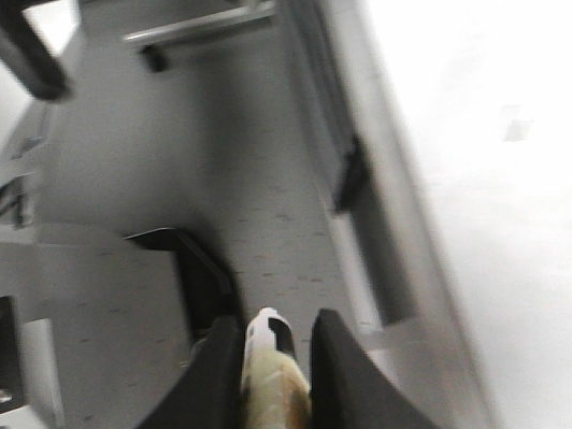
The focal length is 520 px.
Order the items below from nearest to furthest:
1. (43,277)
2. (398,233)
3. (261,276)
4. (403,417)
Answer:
(403,417), (398,233), (43,277), (261,276)

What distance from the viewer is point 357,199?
0.934 feet

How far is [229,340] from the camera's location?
0.099 metres

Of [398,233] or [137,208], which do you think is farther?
[137,208]

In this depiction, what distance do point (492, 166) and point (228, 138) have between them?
1.076 meters

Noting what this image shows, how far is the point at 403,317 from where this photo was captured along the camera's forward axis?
262 mm

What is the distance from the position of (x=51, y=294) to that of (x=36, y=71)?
47.9 cm

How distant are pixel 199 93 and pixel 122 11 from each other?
316mm

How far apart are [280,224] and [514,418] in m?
0.991

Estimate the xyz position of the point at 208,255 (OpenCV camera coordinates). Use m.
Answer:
(-0.176, 0.092, 1.182)

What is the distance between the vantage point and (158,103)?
4.258 ft

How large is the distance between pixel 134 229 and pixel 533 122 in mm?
1093

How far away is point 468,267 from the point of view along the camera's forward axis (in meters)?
0.242

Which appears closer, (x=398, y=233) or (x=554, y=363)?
(x=554, y=363)

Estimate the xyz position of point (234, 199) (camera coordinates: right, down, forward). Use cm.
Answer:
(-12.0, -3.5, 122.8)

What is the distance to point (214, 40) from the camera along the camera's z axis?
52.50 inches

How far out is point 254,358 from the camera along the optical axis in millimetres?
97

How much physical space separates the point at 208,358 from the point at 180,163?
3.927 feet

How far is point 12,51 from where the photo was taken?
13.6cm

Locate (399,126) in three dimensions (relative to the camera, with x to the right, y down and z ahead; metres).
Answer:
(0.057, -0.044, 0.267)

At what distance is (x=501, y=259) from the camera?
0.756ft

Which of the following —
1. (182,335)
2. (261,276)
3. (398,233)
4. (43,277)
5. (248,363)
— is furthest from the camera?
(261,276)

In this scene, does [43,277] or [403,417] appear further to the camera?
[43,277]
